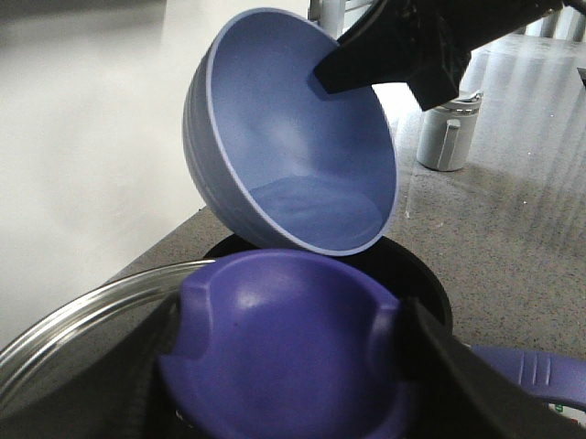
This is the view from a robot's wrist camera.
1. Determine whether the light blue bowl seen at column 291, row 162 is within 4 inches of the end-effector fingertips.
(A) No
(B) Yes
(A) No
